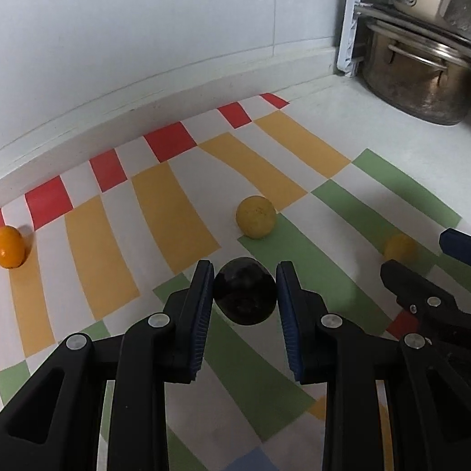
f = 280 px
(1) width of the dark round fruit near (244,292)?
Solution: 1.2 inches
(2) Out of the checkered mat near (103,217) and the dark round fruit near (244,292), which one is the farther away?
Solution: the checkered mat
